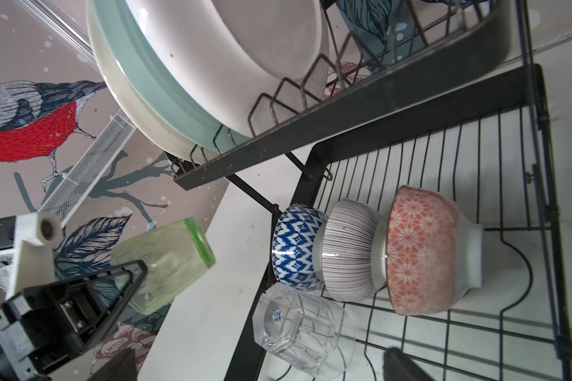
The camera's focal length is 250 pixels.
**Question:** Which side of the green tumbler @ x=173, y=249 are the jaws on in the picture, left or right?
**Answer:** right

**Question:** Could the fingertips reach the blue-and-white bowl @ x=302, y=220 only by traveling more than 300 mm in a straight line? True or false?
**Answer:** false

